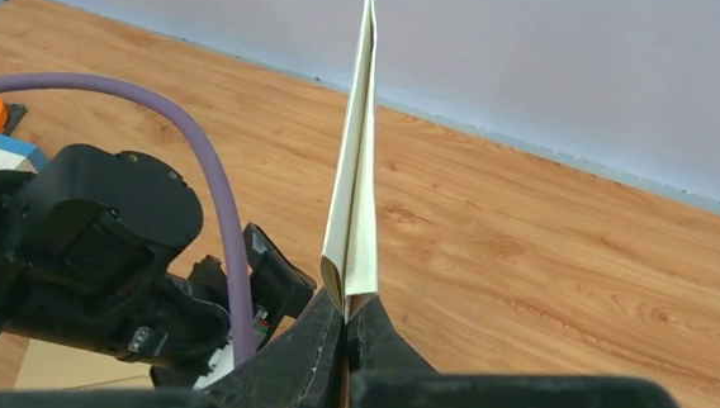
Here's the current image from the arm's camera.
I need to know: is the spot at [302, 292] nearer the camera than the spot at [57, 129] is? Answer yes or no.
yes

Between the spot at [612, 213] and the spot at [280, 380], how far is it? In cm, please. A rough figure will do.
57

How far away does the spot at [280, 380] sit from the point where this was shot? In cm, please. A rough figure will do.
8

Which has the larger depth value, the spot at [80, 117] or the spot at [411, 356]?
spot at [80, 117]

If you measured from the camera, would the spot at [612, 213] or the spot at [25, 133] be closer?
spot at [612, 213]

